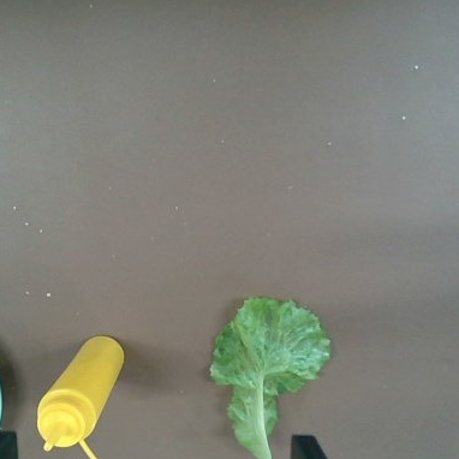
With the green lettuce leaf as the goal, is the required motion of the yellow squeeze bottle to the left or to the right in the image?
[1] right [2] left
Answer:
1
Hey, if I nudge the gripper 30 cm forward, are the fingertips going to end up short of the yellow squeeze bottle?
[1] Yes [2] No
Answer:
2
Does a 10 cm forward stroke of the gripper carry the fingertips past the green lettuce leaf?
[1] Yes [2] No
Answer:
2
